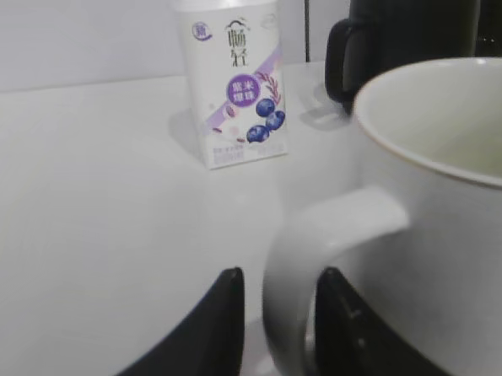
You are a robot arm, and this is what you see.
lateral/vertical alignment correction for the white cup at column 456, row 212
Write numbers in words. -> Right thirty-six millimetres, then up thirty-seven millimetres
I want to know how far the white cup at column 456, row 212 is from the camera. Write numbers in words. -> Eighty-six millimetres
